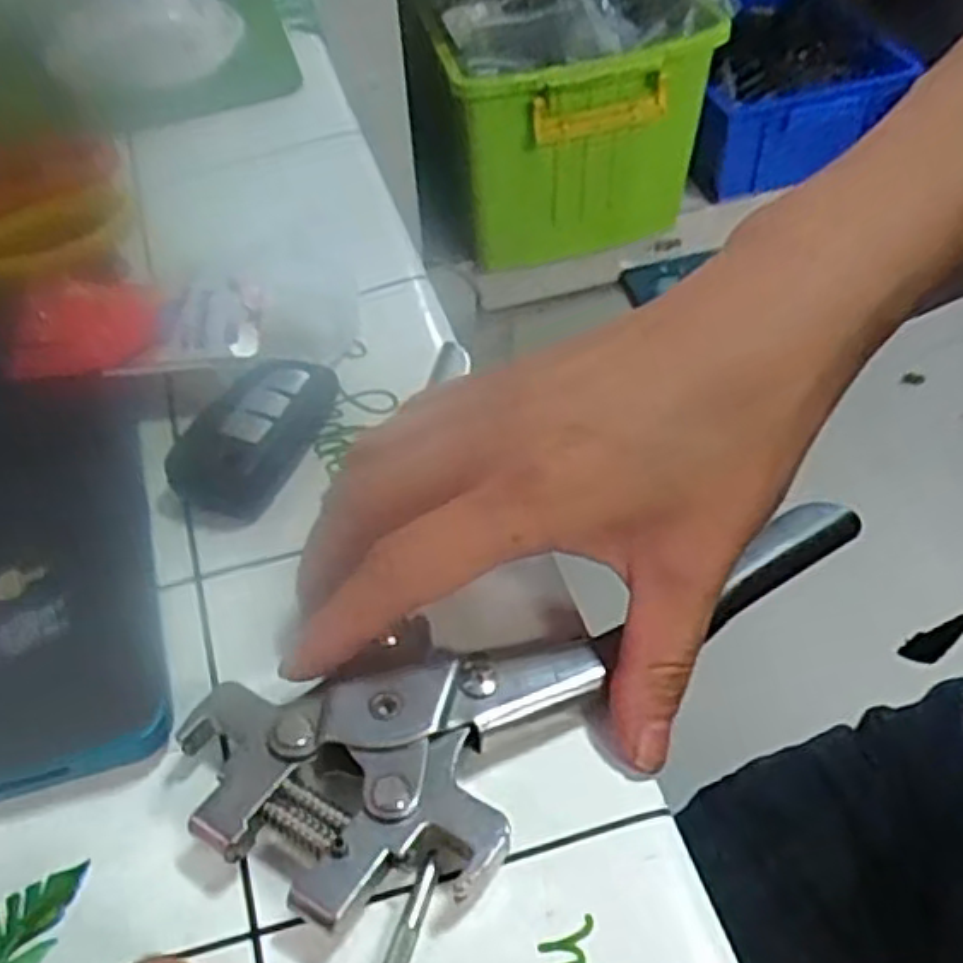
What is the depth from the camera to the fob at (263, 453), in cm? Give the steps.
Edge pixels: (304, 362), (193, 514)
Real span parallel to the image plane: about 6.1 cm
Apparent span = sqrt((304 - 193)^2 + (514 - 362)^2) = 188 px
Focal length: about 970 px
Distance = focal length * real span / apparent span = 970 * 6.1 / 188 = 31.5 cm
